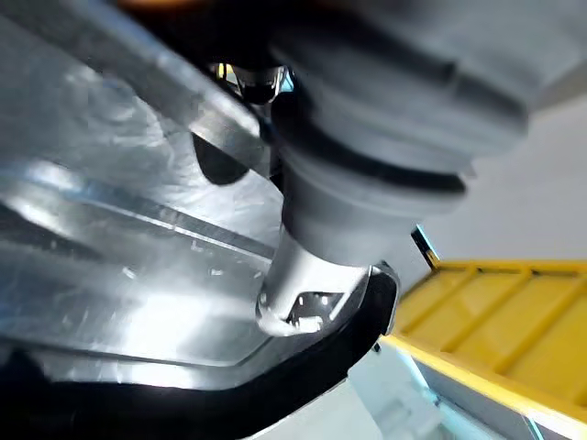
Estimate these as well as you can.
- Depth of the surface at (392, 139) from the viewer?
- approx. 60 mm
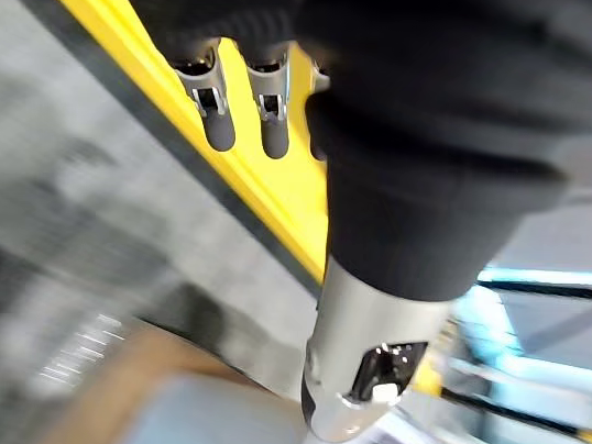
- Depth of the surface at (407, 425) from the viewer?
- approx. 280 mm
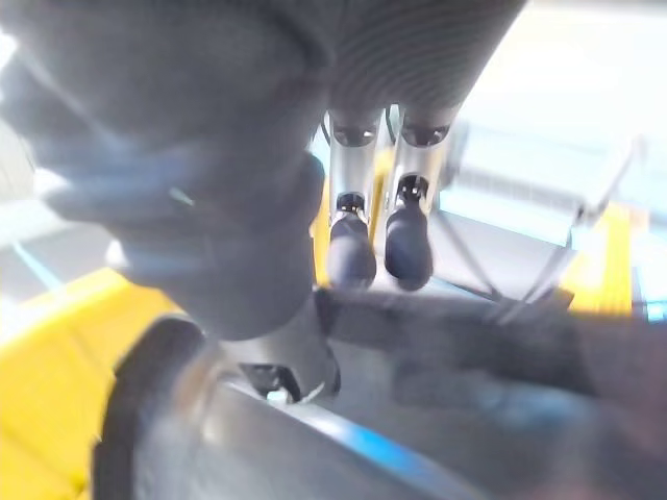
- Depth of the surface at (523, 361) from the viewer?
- approx. 107 mm
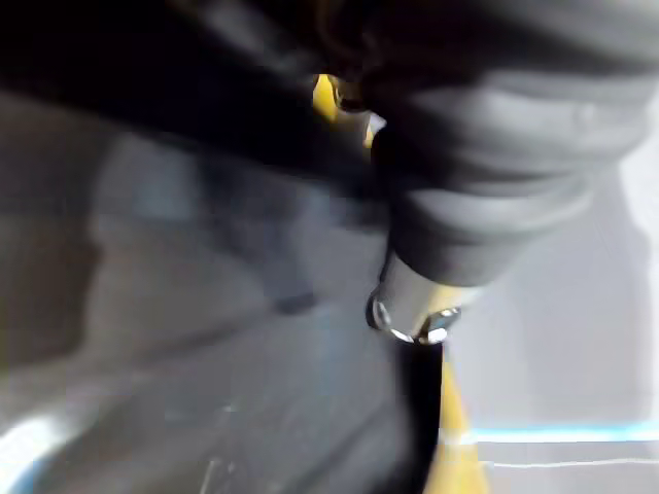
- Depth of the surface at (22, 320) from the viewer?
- approx. 60 mm
